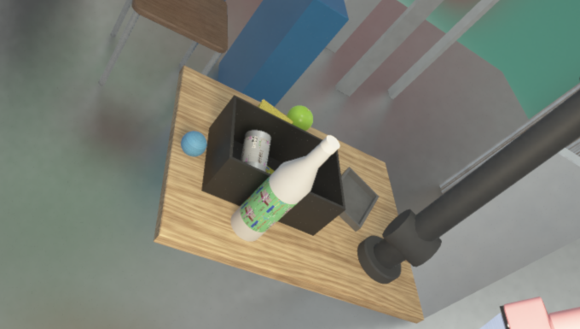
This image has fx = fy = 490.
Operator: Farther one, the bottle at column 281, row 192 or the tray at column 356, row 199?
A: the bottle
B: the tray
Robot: B
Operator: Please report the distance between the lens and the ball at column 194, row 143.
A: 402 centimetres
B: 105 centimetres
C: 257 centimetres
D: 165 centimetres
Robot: B
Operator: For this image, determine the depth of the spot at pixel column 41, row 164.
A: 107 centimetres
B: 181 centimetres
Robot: B
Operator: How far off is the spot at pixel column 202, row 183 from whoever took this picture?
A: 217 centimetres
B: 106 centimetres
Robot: B
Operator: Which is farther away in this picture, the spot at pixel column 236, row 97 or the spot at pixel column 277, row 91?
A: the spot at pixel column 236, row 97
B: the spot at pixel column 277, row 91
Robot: B
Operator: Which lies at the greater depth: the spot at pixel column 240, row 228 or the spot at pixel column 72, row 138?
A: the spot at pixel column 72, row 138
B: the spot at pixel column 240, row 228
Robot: A
